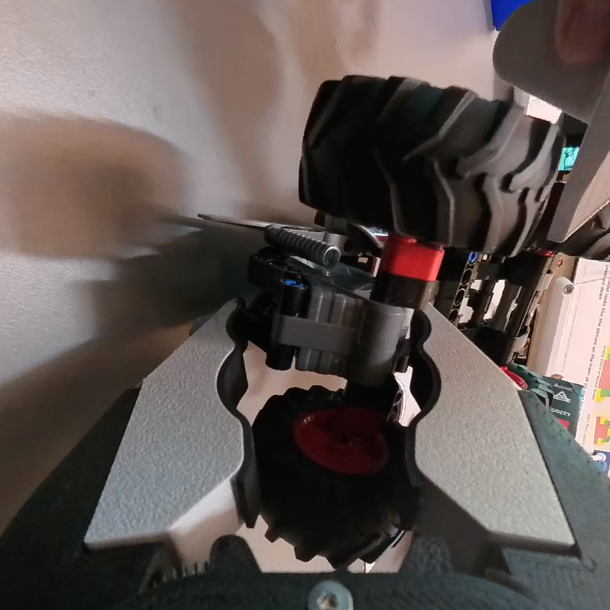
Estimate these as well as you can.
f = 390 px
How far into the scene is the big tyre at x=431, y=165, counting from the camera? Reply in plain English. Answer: It's about 8.2cm away.
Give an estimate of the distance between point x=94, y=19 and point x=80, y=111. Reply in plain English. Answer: They're about 2.4cm apart.
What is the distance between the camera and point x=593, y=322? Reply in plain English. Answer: Point x=593, y=322 sits about 44.5cm away.
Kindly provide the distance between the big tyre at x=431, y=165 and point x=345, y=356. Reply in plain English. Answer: 5.4cm or so.
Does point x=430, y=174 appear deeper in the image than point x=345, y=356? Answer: No
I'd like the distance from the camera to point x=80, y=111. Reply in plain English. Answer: 11.3cm from the camera.
